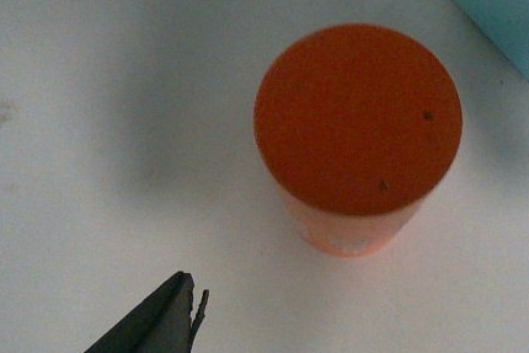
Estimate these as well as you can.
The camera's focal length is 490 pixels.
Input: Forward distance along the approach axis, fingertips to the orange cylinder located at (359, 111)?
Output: about 2.0 cm
